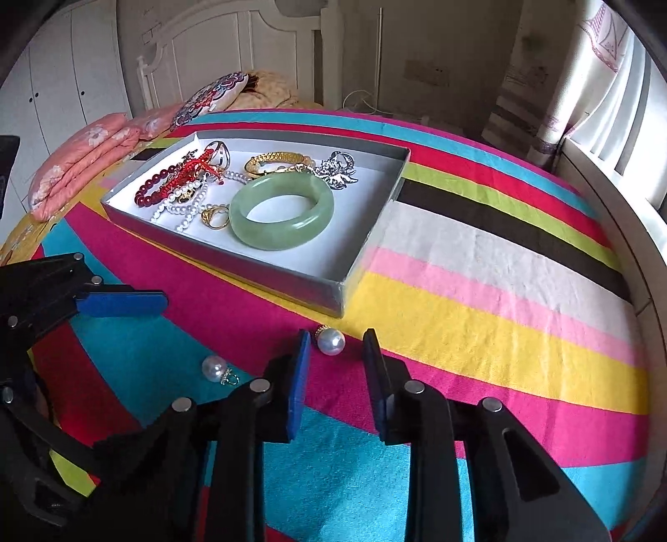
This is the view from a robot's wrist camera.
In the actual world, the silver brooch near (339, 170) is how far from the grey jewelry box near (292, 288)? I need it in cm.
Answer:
about 13.3 centimeters
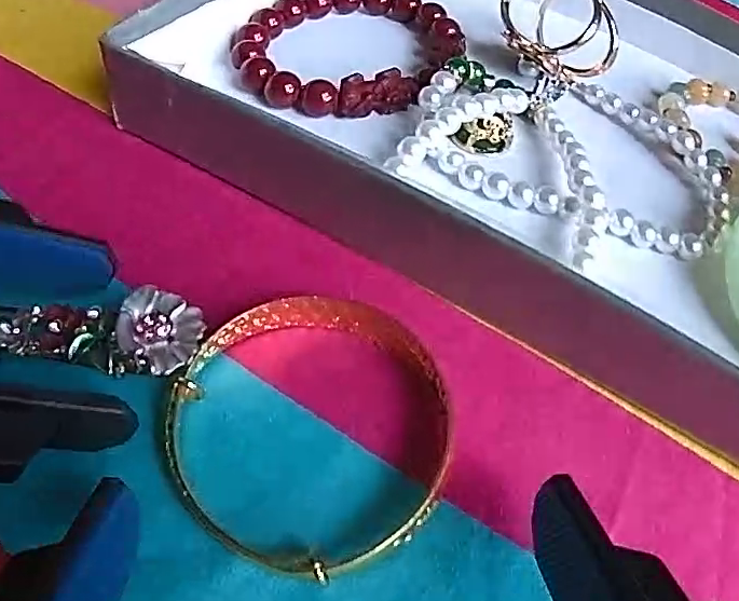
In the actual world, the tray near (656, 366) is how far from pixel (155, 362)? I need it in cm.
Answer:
about 10.7 centimeters
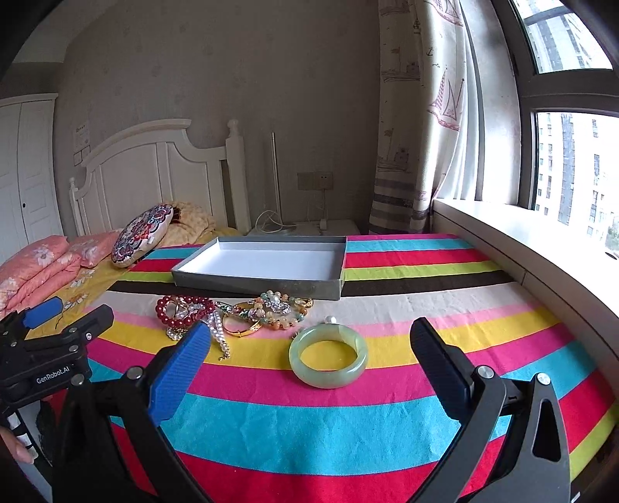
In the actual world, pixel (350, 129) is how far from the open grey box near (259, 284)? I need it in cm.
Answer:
about 99.4 centimeters
